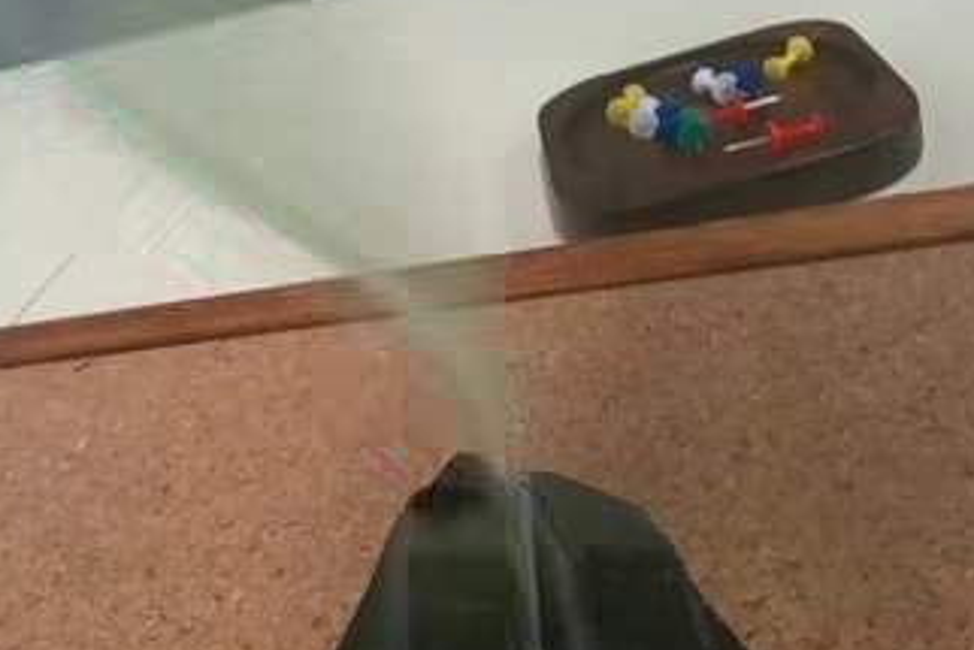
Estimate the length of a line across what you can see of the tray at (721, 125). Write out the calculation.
Physical size ≈ 9.2 cm
Edges: (543, 152), (917, 97)
Size in the image = √((917 - 543)² + (152 - 97)²) = 378 px
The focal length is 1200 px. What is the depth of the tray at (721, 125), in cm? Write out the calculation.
Depth = focal length · physical size / size in the image = 1200 · 9.2 / 378 = 29.2 cm
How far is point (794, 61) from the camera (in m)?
0.316
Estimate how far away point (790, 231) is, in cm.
24.1
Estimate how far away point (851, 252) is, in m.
0.233
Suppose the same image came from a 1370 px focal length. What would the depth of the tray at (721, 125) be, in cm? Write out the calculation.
Depth = focal length · physical size / size in the image = 1370 · 9.2 / 378 = 33.3 cm
